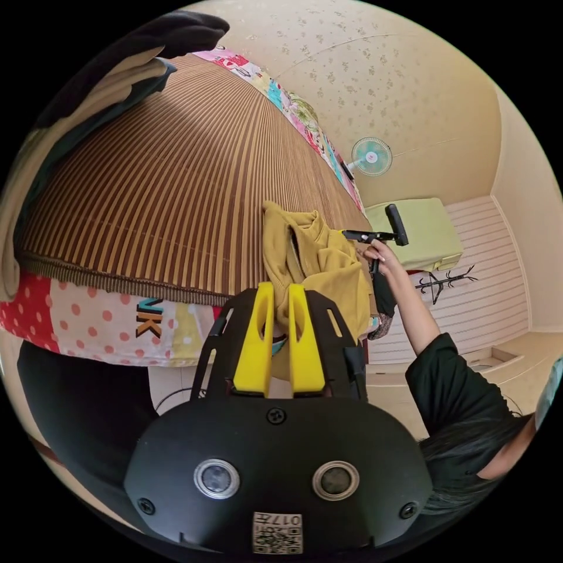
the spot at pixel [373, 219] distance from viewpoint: 204.5 centimeters
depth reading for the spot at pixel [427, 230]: 161.9 centimeters
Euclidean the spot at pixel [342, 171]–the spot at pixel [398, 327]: 231.3 centimeters
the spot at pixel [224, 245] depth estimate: 18.0 centimeters
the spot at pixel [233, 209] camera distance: 20.1 centimeters
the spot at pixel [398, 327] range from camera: 218.0 centimeters
